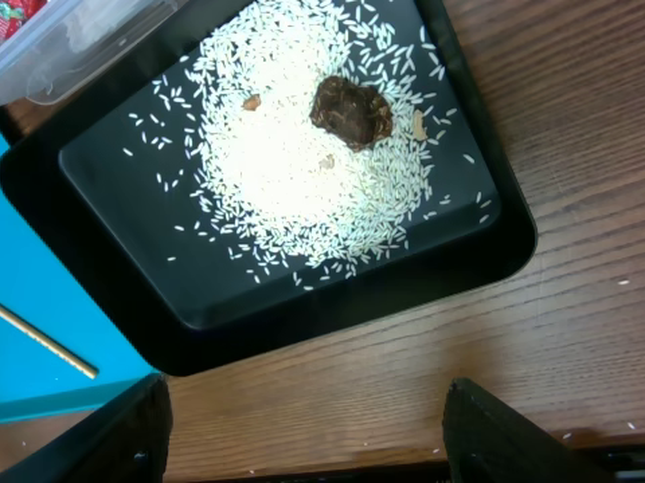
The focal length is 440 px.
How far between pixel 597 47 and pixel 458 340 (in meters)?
0.185

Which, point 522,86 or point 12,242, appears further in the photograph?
point 12,242

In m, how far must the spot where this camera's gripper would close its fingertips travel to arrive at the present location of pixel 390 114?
0.174

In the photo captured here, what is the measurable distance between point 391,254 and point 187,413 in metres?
0.263

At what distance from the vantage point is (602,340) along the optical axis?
0.275 m

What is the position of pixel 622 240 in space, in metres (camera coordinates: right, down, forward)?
(0.164, 0.000, 0.243)

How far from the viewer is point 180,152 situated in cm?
26.7

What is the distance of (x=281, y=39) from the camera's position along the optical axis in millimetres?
224

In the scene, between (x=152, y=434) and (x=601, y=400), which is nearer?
(x=152, y=434)

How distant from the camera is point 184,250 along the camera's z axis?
30.5cm

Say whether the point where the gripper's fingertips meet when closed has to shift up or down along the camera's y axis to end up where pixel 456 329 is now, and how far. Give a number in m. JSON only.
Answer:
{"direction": "down", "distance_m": 0.024}

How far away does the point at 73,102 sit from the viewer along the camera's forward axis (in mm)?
244

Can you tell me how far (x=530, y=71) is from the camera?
21.2cm

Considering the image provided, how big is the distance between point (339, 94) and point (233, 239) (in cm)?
12.2

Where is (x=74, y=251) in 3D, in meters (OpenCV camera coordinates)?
(-0.169, 0.007, 0.289)

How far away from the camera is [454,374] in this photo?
313 millimetres

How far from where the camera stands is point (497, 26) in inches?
8.09

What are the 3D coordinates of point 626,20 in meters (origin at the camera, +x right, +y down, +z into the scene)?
(0.134, -0.098, 0.196)

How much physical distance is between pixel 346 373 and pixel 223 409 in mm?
130

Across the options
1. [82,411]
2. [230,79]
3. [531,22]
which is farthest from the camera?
[82,411]

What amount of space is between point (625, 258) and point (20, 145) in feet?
1.159

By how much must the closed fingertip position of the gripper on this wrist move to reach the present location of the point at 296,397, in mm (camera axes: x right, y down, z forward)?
(-18, 95, 265)

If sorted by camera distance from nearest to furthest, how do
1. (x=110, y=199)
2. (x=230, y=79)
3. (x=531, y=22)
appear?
(x=531, y=22) → (x=230, y=79) → (x=110, y=199)

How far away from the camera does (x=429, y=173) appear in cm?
24.3

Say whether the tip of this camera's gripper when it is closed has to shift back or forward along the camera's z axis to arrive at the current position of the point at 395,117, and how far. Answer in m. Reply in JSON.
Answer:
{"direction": "forward", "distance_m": 0.136}

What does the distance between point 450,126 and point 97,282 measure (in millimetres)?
250

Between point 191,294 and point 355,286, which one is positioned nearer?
point 355,286
